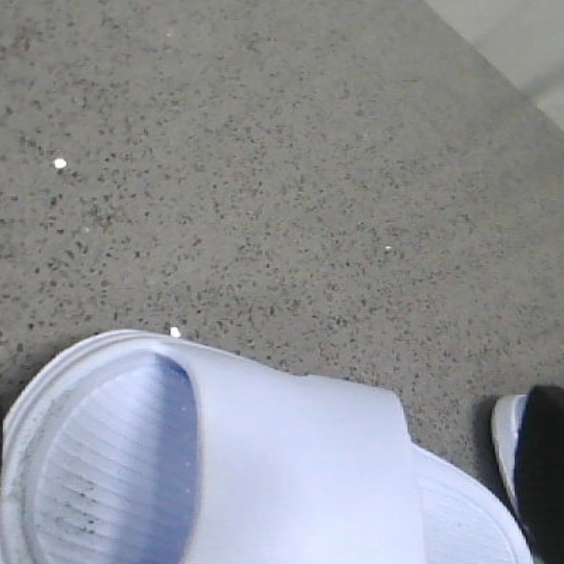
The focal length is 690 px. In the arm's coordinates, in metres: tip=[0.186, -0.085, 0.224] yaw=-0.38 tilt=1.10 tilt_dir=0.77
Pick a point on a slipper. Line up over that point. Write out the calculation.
Slipper: pixel (176, 467)
Spot straight below the gripper: (28, 515)
Gap right in the picture ≈ 0.048 m
Gap up in the picture ≈ 0.022 m
Picture right, in the arm's axes = (cos(yaw), sin(yaw)) = (cos(-0.38), sin(-0.38)) = (0.929, -0.371)
Picture up, in the arm's axes = (-sin(yaw), cos(yaw)) = (0.371, 0.929)
Move = gap right × picture right + gap up × picture up = 0.048 × (0.929, -0.371) + 0.022 × (0.371, 0.929) = (0.053, 0.003) m
Target = tip + move = (0.186, -0.085) + (0.053, 0.003) = (0.239, -0.082) m
Distance to move = √(0.053² + 0.003²) = 0.053 m
Lined up already (within 0.02 m)? 0.053 ≥ 0.02, so no
